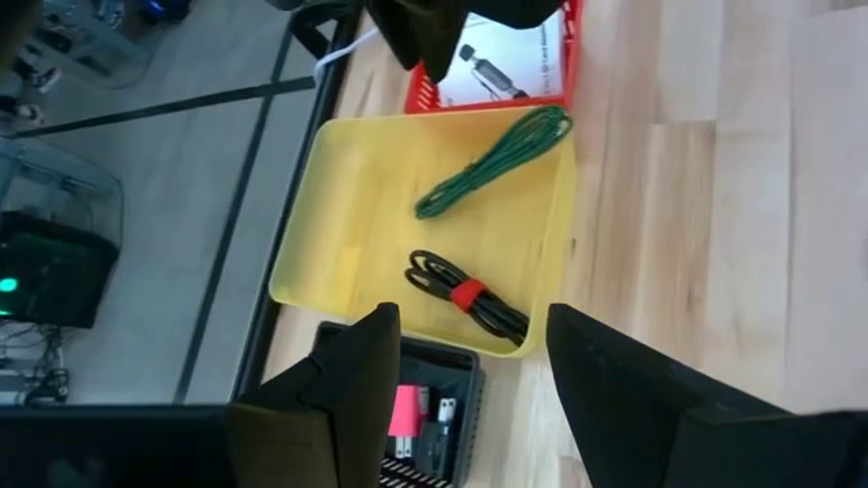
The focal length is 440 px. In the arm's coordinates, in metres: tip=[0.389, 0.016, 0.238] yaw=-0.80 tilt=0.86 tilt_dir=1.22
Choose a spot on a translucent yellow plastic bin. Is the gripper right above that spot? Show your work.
Translucent yellow plastic bin: pixel (381, 160)
Going straight down, the gripper lands at: (607, 397)
Offset right in the image ≈ -0.195 m
Offset up in the image ≈ 0.251 m
Image right, in the arm's axes = (cos(yaw), sin(yaw)) = (cos(-0.80), sin(-0.80)) = (0.697, -0.717)
Image up, in the arm's axes = (-sin(yaw), cos(yaw)) = (0.717, 0.697)
Move = offset right · image right + offset up · image up = -0.195 · (0.697, -0.717) + 0.251 · (0.717, 0.697) = (0.044, 0.315) m
New position = tip + move = (0.389, 0.016) + (0.044, 0.315) = (0.433, 0.331) m
Length of the move = √(0.044² + 0.315²) = 0.318 m
Lined up (within 0.02 m)? 0.318 ≥ 0.02, so no
